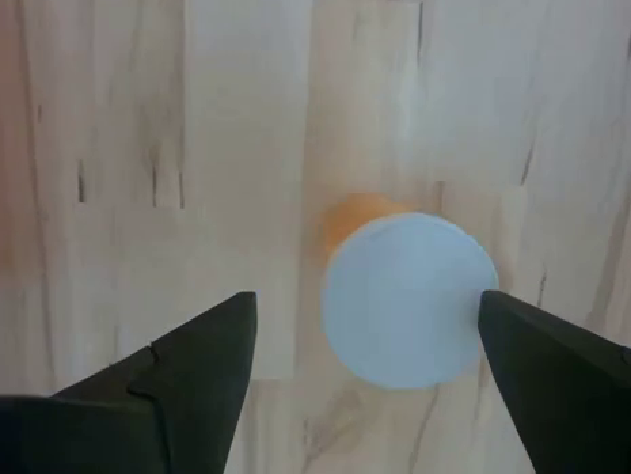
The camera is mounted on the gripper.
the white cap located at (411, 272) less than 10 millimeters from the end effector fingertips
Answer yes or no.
no
